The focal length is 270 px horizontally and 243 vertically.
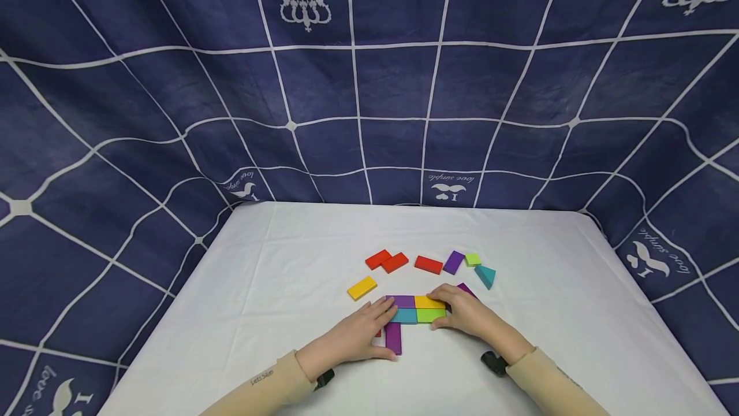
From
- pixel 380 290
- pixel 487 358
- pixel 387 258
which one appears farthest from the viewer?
pixel 387 258

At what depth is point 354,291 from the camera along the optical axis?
57.3 centimetres

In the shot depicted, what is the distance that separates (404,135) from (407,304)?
0.412 m

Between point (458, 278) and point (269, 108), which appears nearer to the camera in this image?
point (269, 108)

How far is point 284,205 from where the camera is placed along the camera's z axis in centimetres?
79.3

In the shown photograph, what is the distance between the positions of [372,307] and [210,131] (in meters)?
0.558

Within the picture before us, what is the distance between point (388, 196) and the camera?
0.813 metres

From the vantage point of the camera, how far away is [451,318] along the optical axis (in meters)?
0.475

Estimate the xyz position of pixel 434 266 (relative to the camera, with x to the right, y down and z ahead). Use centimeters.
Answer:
(13.9, 15.0, 61.3)

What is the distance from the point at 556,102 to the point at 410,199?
43.0 cm

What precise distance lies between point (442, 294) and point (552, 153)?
417mm

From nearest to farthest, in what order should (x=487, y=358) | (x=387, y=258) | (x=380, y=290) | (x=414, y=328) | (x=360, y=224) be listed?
(x=487, y=358), (x=414, y=328), (x=380, y=290), (x=387, y=258), (x=360, y=224)

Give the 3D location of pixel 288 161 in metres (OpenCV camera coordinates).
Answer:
(-0.217, -0.130, 0.670)

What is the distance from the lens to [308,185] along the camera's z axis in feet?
2.475

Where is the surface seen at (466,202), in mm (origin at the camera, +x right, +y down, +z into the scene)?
(262, -18, 753)

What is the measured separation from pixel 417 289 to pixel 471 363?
0.170 metres

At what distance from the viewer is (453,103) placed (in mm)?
550

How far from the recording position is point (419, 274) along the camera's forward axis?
601 millimetres

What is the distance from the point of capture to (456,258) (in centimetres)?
62.6

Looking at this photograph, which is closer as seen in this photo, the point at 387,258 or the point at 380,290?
the point at 380,290

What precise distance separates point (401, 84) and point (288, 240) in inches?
19.32

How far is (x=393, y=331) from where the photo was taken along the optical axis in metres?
0.511
